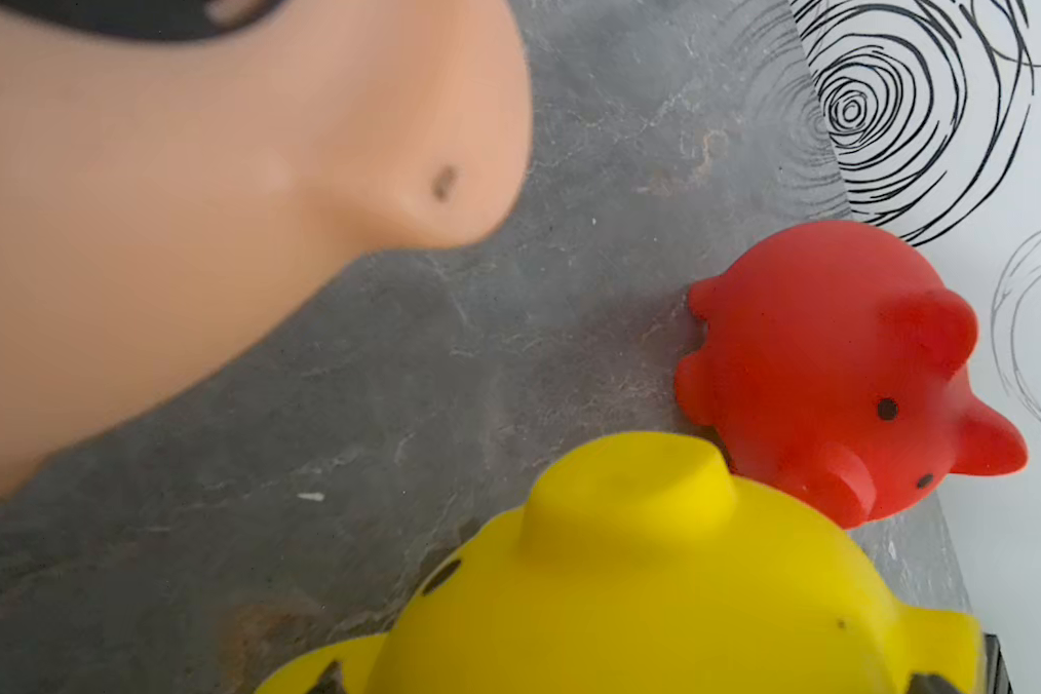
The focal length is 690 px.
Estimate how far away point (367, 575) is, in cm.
14.7
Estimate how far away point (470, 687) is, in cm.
8.7
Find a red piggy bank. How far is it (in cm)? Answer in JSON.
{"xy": [824, 380], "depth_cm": 23.7}
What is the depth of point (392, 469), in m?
0.16
